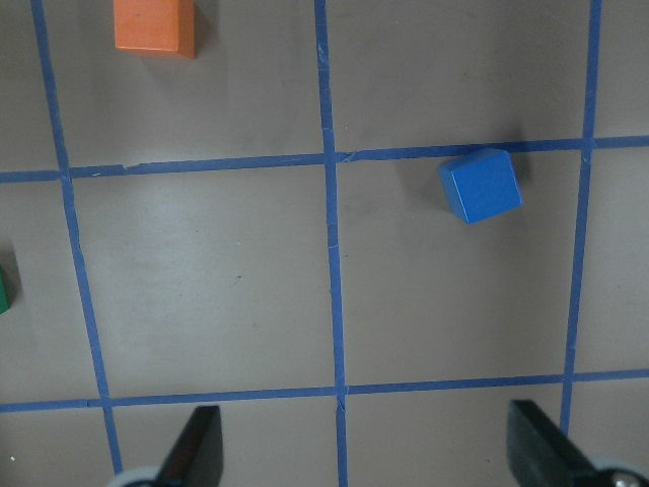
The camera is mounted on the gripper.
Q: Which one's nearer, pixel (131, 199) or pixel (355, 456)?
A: pixel (131, 199)
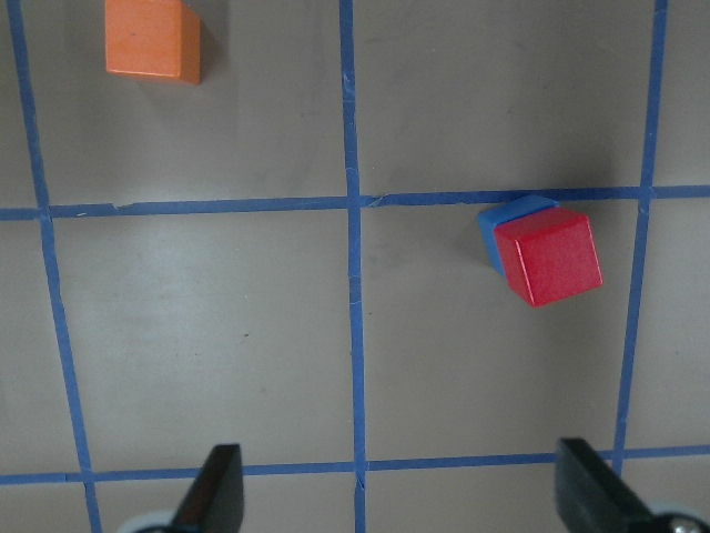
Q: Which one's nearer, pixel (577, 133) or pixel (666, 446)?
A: pixel (577, 133)
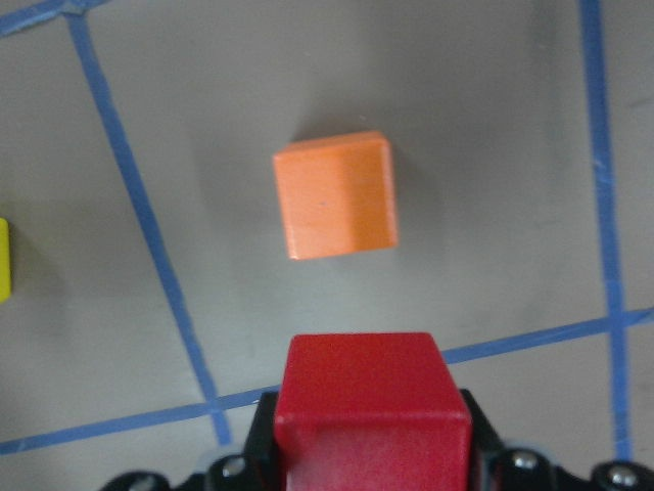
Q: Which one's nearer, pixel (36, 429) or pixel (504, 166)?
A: pixel (504, 166)
